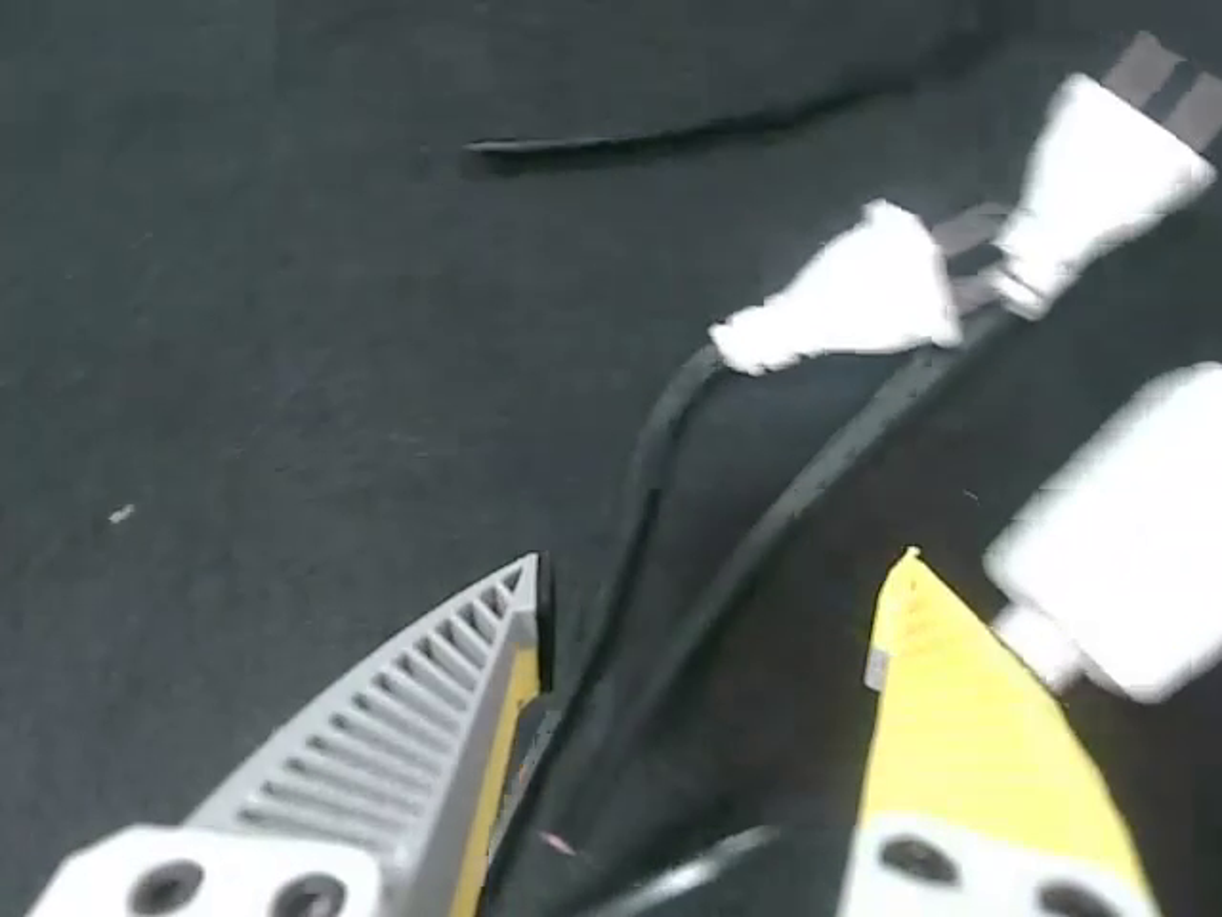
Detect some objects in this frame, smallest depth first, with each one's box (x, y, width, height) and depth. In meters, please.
1. white power plug: [985, 363, 237, 340], 0.148 m
2. white power plug: [710, 201, 250, 173], 0.154 m
3. white power plug: [993, 75, 221, 244], 0.156 m
4. black cable: [556, 308, 466, 531], 0.166 m
5. black cable: [481, 344, 250, 563], 0.171 m
6. black cable: [464, 0, 546, 164], 0.172 m

